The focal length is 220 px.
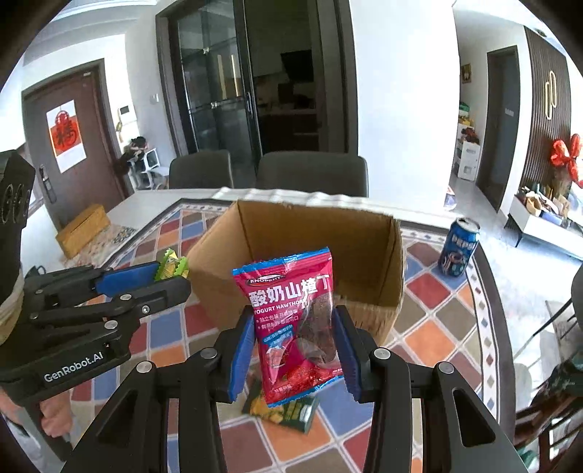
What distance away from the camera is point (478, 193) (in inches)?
86.00

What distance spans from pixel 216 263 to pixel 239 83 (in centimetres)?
157.3

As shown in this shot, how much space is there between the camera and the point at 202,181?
2.923 ft

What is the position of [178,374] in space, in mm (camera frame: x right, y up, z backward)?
(-42, -45, -64)

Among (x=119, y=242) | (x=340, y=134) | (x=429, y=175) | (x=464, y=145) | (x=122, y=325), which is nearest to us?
(x=122, y=325)

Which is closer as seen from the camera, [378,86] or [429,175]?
[378,86]

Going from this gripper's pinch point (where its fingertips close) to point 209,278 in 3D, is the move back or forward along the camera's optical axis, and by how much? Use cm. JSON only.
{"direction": "forward", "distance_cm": 8.8}

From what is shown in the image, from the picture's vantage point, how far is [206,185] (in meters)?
0.89

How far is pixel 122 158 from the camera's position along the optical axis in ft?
5.12

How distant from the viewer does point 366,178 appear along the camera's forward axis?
62.8 centimetres

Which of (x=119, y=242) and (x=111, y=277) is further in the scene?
(x=119, y=242)

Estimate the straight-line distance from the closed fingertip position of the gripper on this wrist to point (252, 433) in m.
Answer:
0.20

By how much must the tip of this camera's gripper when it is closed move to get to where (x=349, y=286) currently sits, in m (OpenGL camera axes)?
(0.088, -0.022, -0.226)

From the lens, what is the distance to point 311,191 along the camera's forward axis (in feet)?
2.26

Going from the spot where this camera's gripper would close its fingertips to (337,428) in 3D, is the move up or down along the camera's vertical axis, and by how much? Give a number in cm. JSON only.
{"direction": "down", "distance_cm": 17.4}

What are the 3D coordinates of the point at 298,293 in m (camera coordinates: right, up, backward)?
(0.002, -0.021, -0.112)

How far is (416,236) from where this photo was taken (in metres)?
0.47

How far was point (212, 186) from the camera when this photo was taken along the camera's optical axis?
0.89m

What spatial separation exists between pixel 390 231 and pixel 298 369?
0.725 ft

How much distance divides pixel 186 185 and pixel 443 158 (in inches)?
54.74

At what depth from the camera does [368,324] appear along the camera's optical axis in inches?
7.02

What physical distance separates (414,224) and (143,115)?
7.769 ft

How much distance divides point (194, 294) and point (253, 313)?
332mm

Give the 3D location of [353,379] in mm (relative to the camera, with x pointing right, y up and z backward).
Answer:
(21, -46, -68)

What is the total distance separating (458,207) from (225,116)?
2421mm

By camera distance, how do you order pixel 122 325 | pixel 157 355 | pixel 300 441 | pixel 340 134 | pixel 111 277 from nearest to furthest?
pixel 122 325 < pixel 111 277 < pixel 300 441 < pixel 157 355 < pixel 340 134

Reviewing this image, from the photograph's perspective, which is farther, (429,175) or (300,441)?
(429,175)
